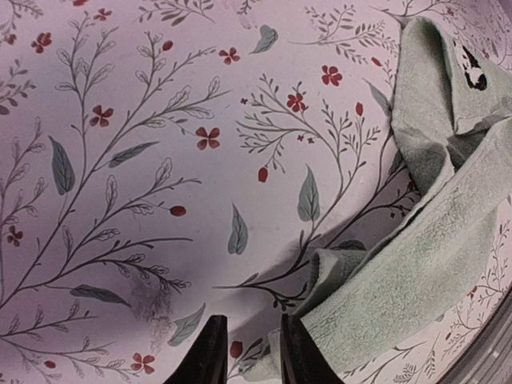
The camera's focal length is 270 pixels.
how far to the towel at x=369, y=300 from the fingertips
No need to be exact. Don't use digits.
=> Seven centimetres.
